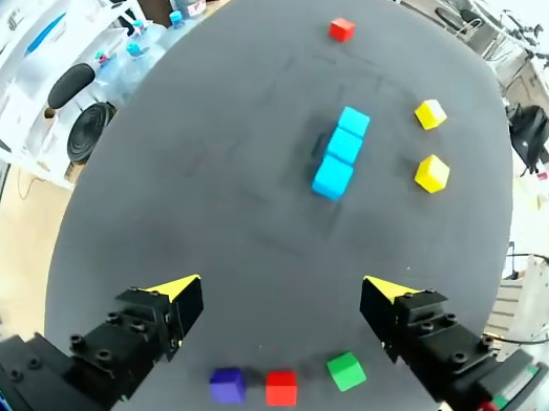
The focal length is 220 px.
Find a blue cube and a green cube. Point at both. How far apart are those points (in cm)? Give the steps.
Blue cube: at (335, 173), depth ≈ 20.8 cm
Green cube: at (346, 371), depth ≈ 16.4 cm
Gap in the image plane ≈ 19.8 cm
Depth gap = 20.8 - 16.4 = 4.4 cm
Distance = √(gap in the image plane² + depth gap²) = √(19.8² + 4.4²) = 20.3 cm
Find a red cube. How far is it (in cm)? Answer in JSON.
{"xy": [281, 382], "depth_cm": 16.8}
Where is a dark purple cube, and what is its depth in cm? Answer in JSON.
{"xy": [227, 385], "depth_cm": 15.7}
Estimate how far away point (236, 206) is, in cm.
22.9
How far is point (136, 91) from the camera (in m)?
0.264
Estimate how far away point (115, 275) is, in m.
0.205
